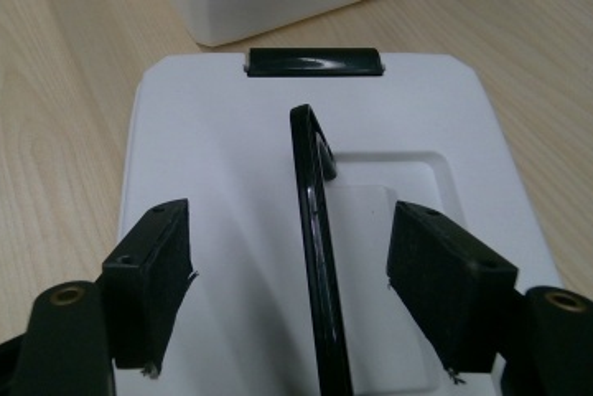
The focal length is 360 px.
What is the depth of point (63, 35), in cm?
21.8
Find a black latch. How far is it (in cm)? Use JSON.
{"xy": [313, 60], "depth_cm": 17.7}
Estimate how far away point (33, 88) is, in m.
0.20
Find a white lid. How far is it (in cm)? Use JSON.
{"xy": [219, 149], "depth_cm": 16.0}
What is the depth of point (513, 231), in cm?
14.9
